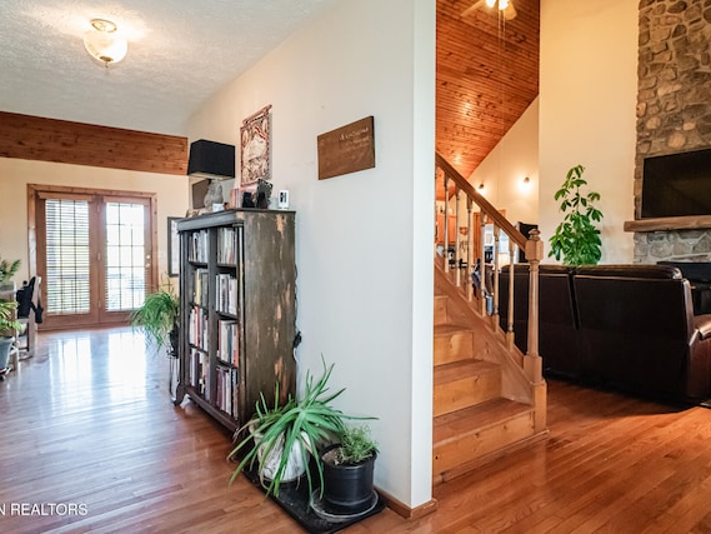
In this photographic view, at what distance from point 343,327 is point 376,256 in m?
0.45

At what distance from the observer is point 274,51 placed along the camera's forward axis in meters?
2.88

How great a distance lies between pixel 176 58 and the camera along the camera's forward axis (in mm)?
3065

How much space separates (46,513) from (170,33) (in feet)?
8.36

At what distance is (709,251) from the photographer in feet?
16.6

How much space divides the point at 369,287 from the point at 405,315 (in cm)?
28

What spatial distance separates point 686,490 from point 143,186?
7.49 meters

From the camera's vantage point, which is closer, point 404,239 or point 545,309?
point 404,239

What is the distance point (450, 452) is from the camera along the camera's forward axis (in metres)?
2.22

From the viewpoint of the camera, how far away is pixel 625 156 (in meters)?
5.73

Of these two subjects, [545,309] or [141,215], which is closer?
[545,309]

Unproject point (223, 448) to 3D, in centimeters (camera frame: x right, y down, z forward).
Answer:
(-76, 104, 262)

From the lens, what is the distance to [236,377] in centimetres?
263

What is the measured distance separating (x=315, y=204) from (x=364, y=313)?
71 cm

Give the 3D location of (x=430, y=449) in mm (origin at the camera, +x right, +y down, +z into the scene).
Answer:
(335, 811, 1994)

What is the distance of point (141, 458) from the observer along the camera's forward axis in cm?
250

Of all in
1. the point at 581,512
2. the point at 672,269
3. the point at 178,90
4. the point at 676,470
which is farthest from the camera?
the point at 178,90

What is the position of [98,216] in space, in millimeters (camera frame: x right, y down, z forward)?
(-3899, -758, 7018)

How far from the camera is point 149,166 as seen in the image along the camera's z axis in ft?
23.7

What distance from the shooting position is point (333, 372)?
2397 mm

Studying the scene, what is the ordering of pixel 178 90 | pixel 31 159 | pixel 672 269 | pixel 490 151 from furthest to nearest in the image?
pixel 490 151, pixel 31 159, pixel 178 90, pixel 672 269

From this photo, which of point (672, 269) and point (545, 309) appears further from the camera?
point (545, 309)

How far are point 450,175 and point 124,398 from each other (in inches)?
116
